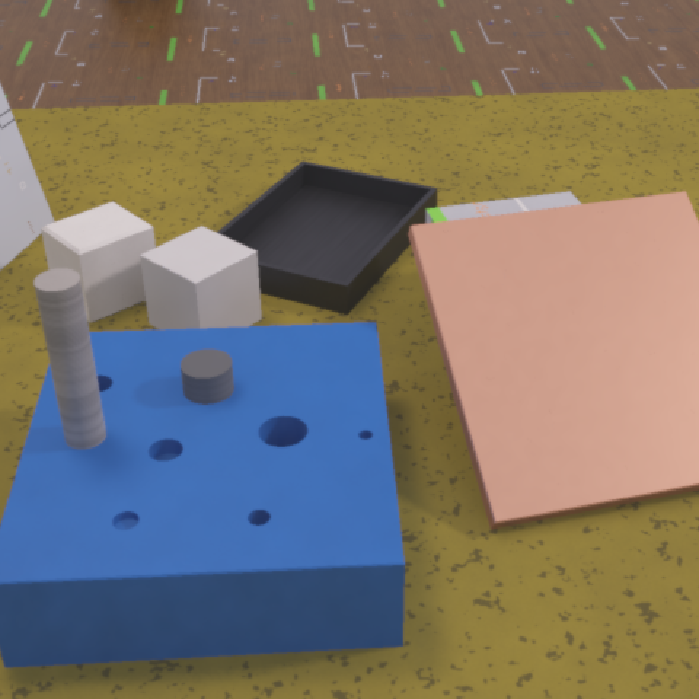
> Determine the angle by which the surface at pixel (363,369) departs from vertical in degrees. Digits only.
90
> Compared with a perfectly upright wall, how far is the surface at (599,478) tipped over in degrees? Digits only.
61
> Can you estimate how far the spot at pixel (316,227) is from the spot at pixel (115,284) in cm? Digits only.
12
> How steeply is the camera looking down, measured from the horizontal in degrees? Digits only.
34
